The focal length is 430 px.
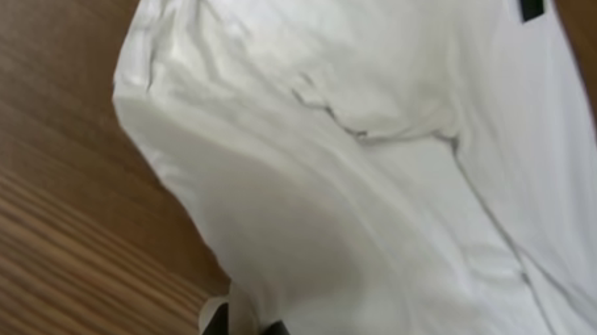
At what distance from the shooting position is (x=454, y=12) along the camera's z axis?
31.6cm

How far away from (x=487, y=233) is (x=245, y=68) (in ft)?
0.727

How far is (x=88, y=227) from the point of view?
0.763ft

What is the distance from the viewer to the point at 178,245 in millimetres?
255

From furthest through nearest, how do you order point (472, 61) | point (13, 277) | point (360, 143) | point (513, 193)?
point (513, 193) > point (472, 61) > point (360, 143) > point (13, 277)

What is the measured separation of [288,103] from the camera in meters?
0.269

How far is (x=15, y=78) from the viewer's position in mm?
211

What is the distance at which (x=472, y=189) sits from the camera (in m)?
0.333

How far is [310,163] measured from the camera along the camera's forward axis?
27.9 centimetres

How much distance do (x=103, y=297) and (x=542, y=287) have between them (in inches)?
13.18

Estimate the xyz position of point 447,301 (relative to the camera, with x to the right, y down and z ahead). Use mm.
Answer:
(109, 99, 325)

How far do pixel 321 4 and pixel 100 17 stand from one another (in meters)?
0.134

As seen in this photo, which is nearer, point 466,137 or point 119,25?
point 119,25

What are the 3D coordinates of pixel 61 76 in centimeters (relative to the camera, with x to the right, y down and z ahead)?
(-13.0, -5.0, 22.0)

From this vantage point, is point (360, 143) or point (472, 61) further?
point (472, 61)

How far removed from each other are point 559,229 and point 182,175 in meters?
0.311

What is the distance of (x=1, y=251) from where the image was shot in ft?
0.704

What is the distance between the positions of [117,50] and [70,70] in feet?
0.092

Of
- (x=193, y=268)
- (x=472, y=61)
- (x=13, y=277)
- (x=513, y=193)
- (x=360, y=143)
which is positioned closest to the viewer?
(x=13, y=277)

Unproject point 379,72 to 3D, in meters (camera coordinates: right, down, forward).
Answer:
(0.053, -0.063, 0.294)

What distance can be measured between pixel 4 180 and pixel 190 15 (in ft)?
0.453

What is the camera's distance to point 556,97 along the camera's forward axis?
36.2cm

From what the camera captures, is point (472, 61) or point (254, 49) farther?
point (472, 61)
